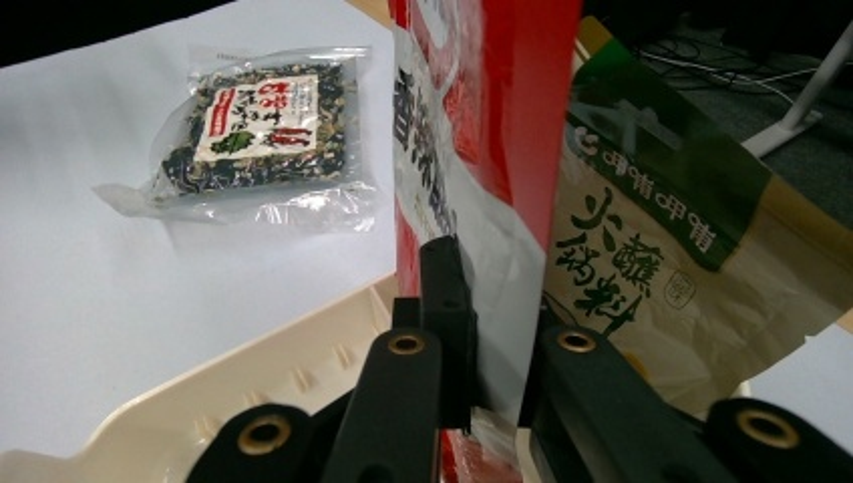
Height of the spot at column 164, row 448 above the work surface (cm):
2.2
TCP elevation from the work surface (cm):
15.0
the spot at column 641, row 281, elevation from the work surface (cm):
10.3
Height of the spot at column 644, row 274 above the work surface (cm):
10.6
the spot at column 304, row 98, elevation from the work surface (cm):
1.6
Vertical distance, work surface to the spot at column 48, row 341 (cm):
0.0
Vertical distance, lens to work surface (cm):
24.2
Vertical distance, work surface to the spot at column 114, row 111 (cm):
0.0
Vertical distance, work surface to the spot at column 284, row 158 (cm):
1.5
